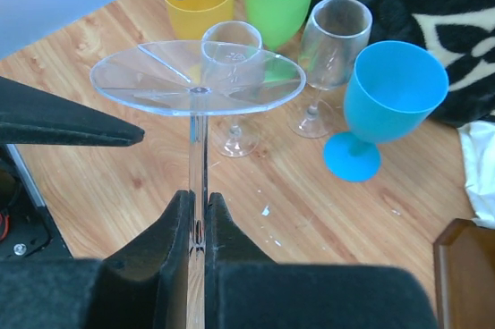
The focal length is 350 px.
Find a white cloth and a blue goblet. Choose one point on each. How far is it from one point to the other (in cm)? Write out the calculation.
White cloth: pixel (482, 136), depth ≈ 44.3 cm
Blue goblet: pixel (398, 84), depth ≈ 36.3 cm
Difference in the image plane ≈ 15.9 cm
Depth difference = 44.3 - 36.3 = 8.0 cm
Total distance = √(difference in the image plane² + depth difference²) = √(15.9² + 8.0²) = 17.8 cm
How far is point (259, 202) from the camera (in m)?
0.44
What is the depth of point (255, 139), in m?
0.49
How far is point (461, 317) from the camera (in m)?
0.36
